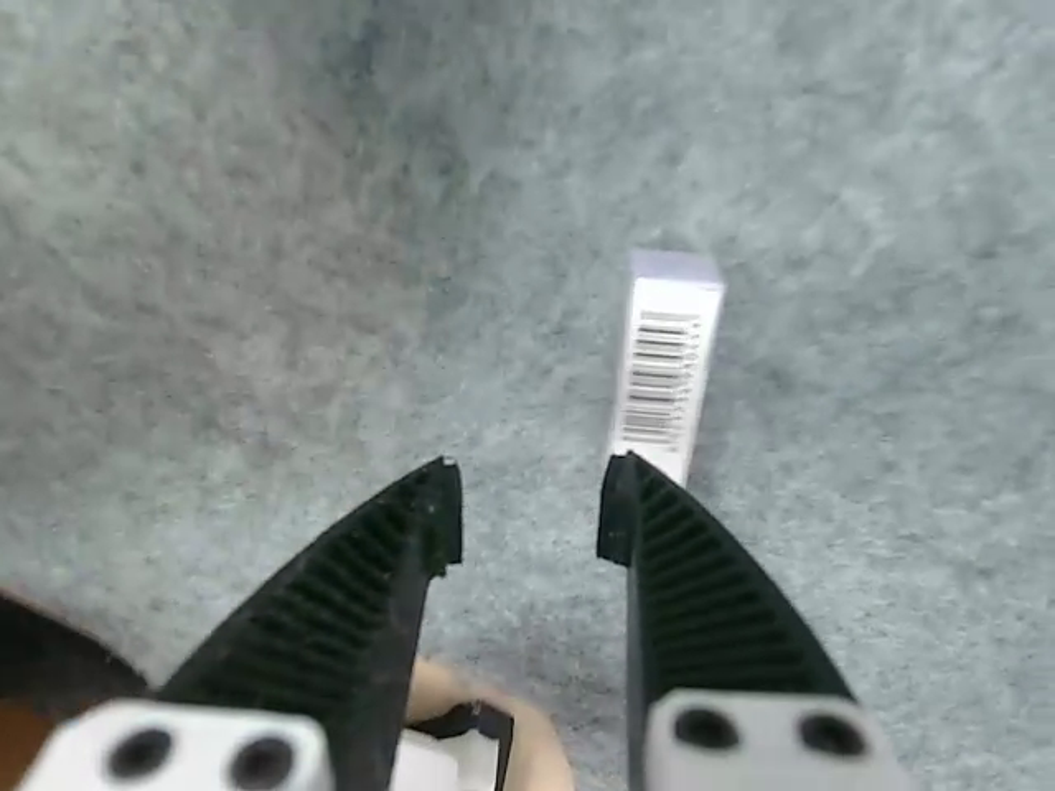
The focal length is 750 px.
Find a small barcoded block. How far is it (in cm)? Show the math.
Position in the image: (668, 355)
Endpoints: (620, 360), (705, 371)
Apparent size = sqrt((705 - 620)^2 + (371 - 360)^2) = 86 px
True size: about 1.6 cm
Distance = focal length * true size / apparent size = 750 * 1.6 / 86 = 14.0 cm
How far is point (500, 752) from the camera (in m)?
0.201
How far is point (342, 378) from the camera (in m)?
0.160
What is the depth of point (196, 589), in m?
0.197
